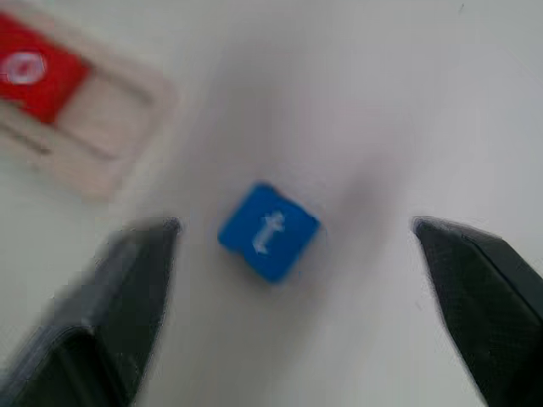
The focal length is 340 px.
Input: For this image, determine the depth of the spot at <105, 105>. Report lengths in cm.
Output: 14.9 cm
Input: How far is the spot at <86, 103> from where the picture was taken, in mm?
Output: 149 mm
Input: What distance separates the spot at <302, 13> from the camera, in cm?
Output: 15.5 cm
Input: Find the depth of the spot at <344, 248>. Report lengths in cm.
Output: 13.4 cm
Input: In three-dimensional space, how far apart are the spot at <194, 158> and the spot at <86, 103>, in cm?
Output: 5.6 cm
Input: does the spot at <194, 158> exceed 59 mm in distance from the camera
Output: yep
